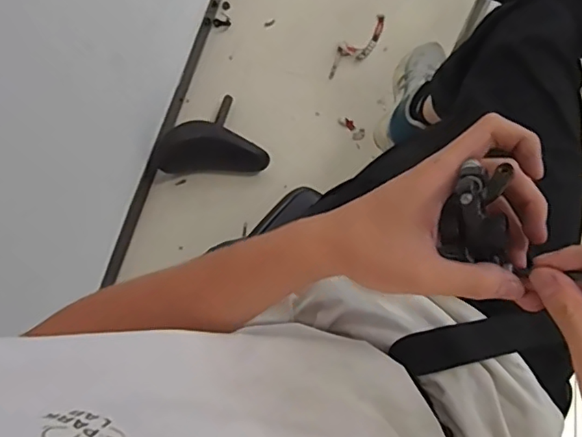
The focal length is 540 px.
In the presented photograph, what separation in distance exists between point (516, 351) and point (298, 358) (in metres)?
0.20

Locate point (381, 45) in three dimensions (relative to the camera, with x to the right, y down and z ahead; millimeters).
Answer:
(225, -428, 1332)

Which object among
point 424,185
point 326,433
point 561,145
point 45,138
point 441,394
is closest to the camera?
point 424,185

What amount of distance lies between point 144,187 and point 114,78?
233 millimetres

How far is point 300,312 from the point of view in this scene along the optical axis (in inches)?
17.00

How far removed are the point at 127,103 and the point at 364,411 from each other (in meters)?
0.88

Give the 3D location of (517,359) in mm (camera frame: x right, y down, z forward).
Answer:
(187, 117, 431)

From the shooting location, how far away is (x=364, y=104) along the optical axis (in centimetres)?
126.6

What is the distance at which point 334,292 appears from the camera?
1.370 feet

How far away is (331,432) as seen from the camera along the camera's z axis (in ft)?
1.08

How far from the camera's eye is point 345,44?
52.64 inches

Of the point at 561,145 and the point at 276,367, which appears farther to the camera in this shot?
the point at 561,145

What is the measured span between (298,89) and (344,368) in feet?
3.34

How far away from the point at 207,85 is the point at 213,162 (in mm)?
227

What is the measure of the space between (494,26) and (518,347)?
1.140 feet

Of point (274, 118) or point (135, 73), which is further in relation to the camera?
point (274, 118)

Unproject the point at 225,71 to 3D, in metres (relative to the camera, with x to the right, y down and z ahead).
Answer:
(-0.152, -0.349, 1.313)

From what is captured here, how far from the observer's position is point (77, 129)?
1.01 m

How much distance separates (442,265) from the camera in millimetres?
292

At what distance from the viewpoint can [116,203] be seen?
1.11 metres

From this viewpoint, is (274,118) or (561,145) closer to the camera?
(561,145)

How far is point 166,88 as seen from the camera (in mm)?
1175

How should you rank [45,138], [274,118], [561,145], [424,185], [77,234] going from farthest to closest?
[274,118]
[77,234]
[45,138]
[561,145]
[424,185]
